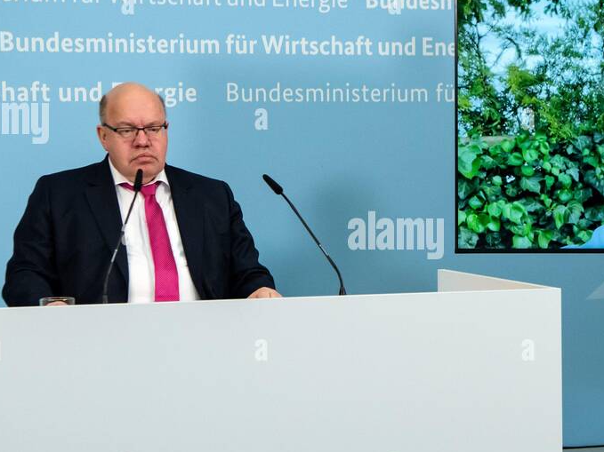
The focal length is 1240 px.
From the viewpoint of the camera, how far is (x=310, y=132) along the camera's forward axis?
16.5ft

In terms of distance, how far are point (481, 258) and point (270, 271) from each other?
2.87 ft

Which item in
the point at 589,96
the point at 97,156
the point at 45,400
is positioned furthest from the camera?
the point at 97,156

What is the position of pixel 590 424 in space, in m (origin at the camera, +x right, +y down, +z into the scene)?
(1.24, 0.86, 5.26)

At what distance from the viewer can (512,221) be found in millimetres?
3972

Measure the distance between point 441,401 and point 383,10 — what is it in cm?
272

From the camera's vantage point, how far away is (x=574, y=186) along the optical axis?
3.95m

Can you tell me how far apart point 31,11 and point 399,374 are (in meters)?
2.70

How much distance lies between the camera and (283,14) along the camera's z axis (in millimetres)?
4984

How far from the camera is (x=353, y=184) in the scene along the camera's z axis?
200 inches

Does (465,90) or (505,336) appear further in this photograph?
(465,90)

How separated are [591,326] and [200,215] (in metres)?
2.27

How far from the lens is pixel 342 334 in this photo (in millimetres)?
2613

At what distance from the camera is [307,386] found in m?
2.60

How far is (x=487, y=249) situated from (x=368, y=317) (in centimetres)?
146

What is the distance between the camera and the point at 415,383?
2638 mm

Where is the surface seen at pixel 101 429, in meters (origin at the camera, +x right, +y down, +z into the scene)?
(-0.40, 0.41, 2.50)

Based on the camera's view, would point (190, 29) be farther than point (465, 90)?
Yes

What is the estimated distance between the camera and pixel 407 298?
8.67 ft

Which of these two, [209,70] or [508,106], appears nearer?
[508,106]

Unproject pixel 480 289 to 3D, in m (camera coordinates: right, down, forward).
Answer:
(0.47, 0.17, 3.23)

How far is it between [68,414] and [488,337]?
900 mm

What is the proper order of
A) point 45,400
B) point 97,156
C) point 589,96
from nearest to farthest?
1. point 45,400
2. point 589,96
3. point 97,156
